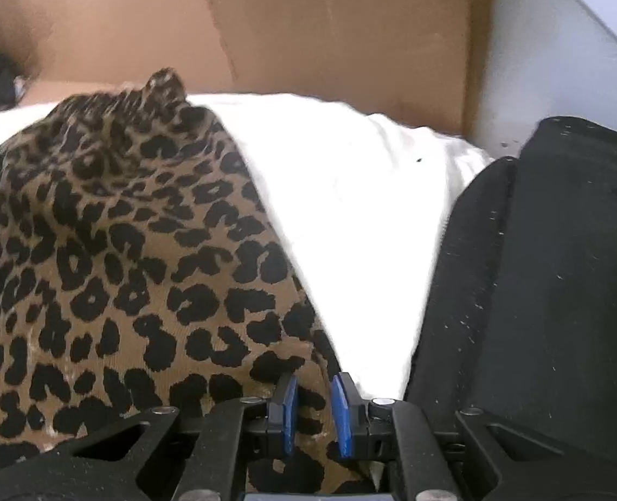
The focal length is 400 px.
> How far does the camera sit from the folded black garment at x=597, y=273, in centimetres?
Around 14.2 cm.
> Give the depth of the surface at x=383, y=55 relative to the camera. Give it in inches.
Roughly 12.7 in.
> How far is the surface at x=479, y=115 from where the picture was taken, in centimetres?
32.0 cm from the camera.
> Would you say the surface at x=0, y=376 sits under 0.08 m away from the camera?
No.
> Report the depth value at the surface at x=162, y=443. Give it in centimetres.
I'd estimate 6.9 cm.
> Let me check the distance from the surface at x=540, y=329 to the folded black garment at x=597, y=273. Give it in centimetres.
Best guess: 3.9 cm.
